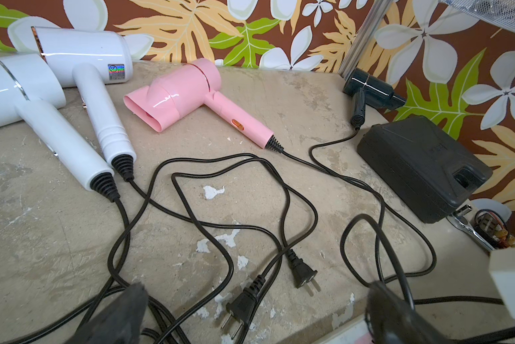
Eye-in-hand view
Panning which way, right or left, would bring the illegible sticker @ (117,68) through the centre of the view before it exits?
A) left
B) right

A

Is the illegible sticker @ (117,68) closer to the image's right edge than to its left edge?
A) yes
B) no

B

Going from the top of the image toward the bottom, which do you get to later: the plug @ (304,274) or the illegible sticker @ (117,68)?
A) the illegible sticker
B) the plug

B

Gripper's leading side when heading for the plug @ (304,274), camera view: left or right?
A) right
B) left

A

